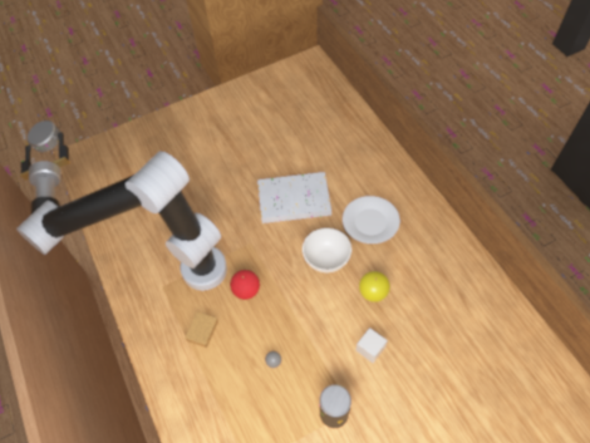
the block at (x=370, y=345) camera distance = 4 feet
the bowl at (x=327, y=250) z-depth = 5 feet
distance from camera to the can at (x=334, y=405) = 4 feet
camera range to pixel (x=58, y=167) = 5 feet
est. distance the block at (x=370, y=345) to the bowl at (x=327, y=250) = 1 foot
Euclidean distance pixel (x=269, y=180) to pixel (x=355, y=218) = 1 foot
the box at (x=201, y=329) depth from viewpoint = 4 feet
